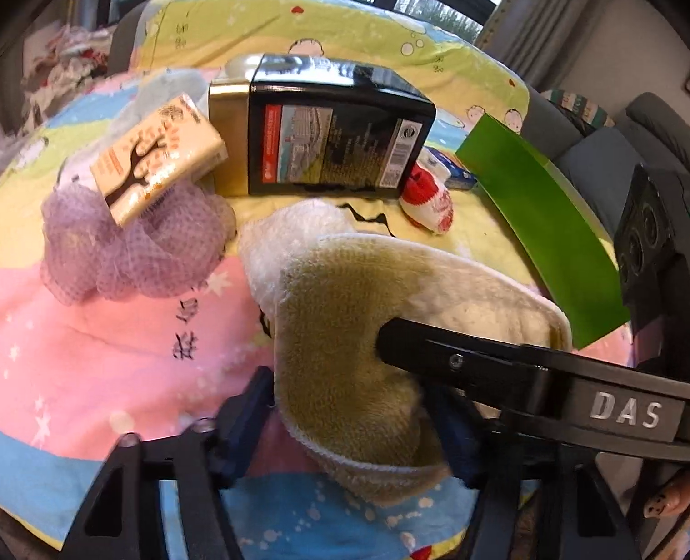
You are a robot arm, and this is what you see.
> Which is farther from the spot the photo was taken from, the green board at (543, 223) or the black tin box at (334, 137)? Reply in plain English.
Between the green board at (543, 223) and the black tin box at (334, 137), the object deeper in the scene is the green board.
> Estimate how far from the lens the tan carton at (162, 155) is. [millimetres] No need to be exact. Reply in plain English.
Looking through the camera, the tan carton at (162, 155) is about 115 millimeters away.
> What's the as-the-crow-flies distance from the spot at (138, 173) to the red-and-white plush at (427, 200)? [millimetres] No need to be exact. Reply in plain English.
Taking depth into account, the spot at (138, 173) and the red-and-white plush at (427, 200) are 188 millimeters apart.
> Is it the red-and-white plush at (427, 200) or the cream fleece cloth at (352, 305) that's farther from the camera? Reply in plain English.
Given the red-and-white plush at (427, 200) and the cream fleece cloth at (352, 305), the farther one from the lens is the red-and-white plush.
> the depth at the spot at (450, 109)? [millimetres] No need to be exact. Reply in plain English.
From where the picture was taken, the spot at (450, 109) is about 534 millimeters away.
> What's the camera depth reading for the spot at (427, 158)? [millimetres] No need to be exact. Reply in plain English.
The spot at (427, 158) is at a depth of 266 millimeters.
